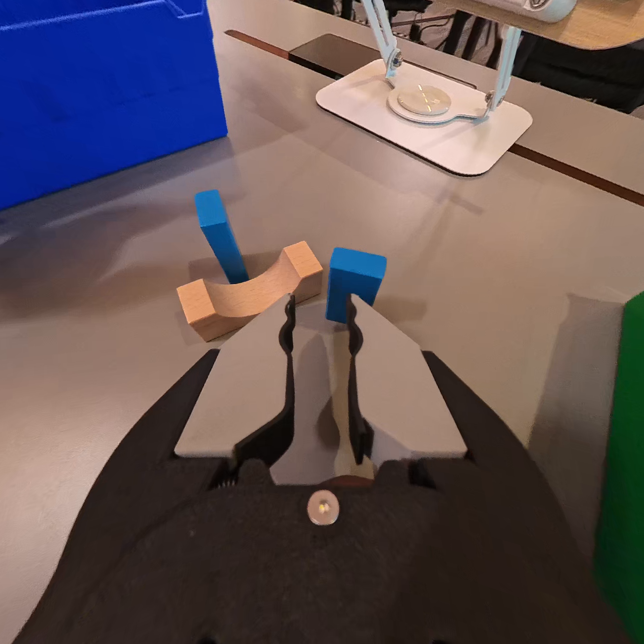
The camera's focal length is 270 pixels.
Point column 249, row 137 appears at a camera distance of 0.296 metres.
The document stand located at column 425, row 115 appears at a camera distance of 0.309 metres.
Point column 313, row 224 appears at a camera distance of 0.240 metres.
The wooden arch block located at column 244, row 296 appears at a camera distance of 0.189 metres.
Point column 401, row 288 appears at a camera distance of 0.211 metres.
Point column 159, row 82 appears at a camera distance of 0.225 metres.
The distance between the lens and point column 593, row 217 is 0.252 metres.
